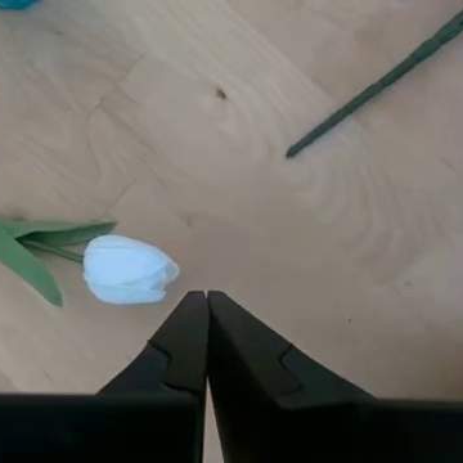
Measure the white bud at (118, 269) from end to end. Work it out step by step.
Physical size ≈ 4.4 cm
Edges: (83, 259), (167, 285)
Size in the image = √((167 − 83)² + (285 − 259)²) = 88 px
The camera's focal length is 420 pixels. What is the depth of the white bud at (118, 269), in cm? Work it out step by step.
Depth = focal length × physical size ÷ size in the image = 420 × 4.4 ÷ 88 = 21.0 cm
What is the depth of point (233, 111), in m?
0.212
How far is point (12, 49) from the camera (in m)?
0.235
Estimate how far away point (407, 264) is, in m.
0.198
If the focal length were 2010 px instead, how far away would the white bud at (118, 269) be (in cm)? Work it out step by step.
Depth = focal length × physical size ÷ size in the image = 2010 × 4.4 ÷ 88 = 100.5 cm
